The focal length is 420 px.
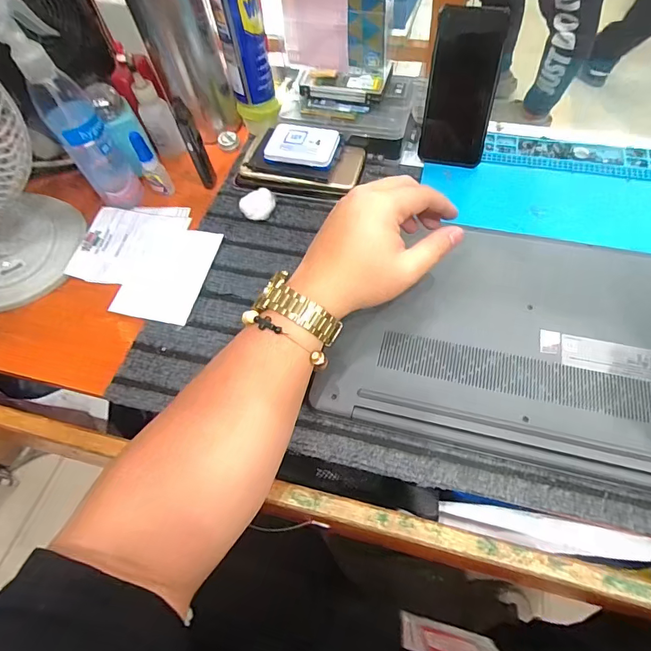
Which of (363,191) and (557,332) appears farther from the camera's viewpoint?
(557,332)

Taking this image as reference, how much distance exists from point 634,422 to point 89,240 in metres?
0.57

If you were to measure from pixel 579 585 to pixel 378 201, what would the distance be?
1.046 ft

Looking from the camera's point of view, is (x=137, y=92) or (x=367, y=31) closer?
(x=367, y=31)

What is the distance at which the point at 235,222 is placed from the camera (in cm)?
50.0

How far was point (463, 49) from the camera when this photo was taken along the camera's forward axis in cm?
43.1

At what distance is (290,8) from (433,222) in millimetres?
304

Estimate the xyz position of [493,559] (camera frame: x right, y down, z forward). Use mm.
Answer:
(127, 174, 320)

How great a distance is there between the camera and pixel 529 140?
513mm

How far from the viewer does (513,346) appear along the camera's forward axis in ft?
1.21

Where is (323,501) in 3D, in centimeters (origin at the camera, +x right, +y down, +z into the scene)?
(0.0, 14.1, 35.1)

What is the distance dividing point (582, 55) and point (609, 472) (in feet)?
5.01

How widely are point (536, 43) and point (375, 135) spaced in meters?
1.56

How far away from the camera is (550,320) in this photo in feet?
1.23

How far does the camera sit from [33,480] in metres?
1.23

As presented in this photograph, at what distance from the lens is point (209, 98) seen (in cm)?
54.1

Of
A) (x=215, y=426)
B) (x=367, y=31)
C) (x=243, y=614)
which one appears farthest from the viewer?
(x=243, y=614)

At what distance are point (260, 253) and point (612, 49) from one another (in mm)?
2054

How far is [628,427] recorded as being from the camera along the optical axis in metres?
0.33

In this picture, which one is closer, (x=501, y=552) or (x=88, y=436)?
(x=501, y=552)

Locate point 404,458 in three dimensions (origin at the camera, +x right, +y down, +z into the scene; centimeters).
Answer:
(6.7, 11.0, 35.5)

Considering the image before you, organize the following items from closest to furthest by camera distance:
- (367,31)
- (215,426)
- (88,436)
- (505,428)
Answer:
(215,426) → (505,428) → (88,436) → (367,31)

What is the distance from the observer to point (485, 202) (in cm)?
47.6
